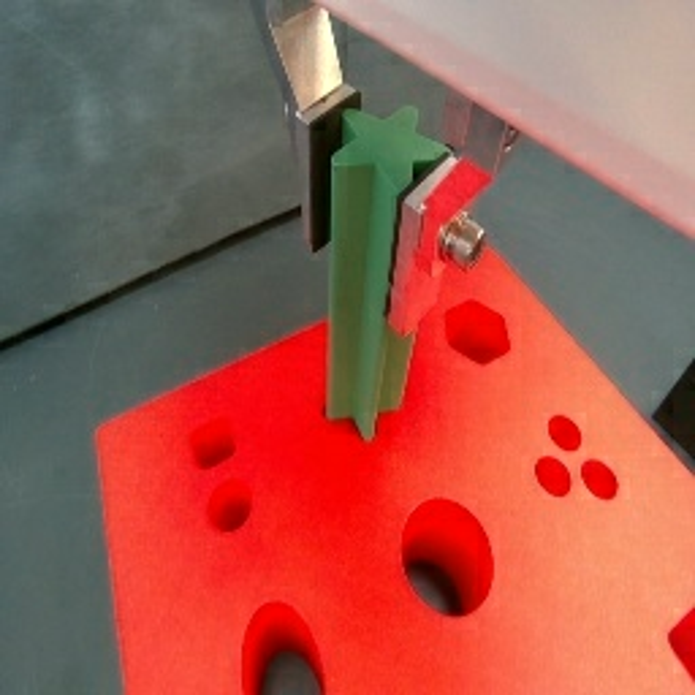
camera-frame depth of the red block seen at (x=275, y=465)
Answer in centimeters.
That's 18.4 centimeters.
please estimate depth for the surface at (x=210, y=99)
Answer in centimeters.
32.4 centimeters from the camera.
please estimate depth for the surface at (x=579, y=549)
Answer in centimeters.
Maybe 16.0 centimeters.
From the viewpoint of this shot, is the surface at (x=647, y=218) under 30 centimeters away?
no
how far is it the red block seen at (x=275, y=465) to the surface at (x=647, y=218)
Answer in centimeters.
37.1 centimeters
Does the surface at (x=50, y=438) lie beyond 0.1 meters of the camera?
yes
